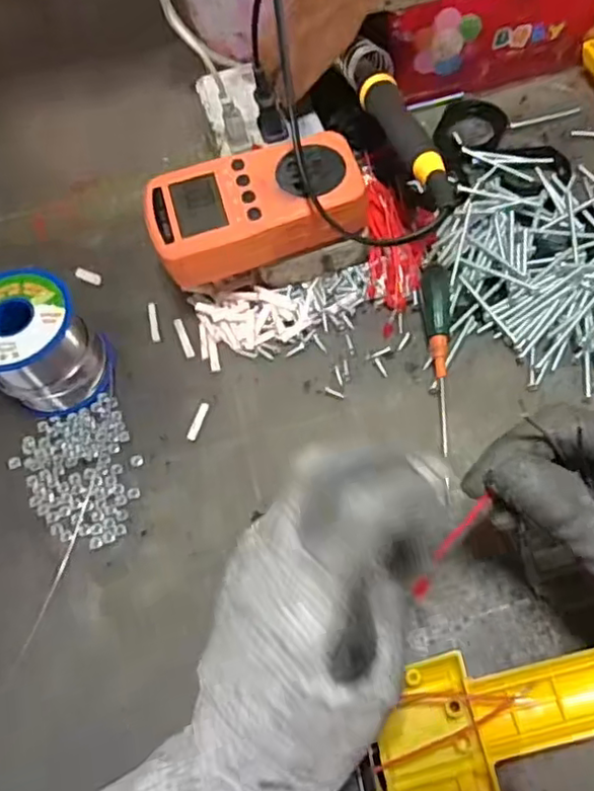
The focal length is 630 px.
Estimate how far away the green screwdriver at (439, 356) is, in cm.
38.4
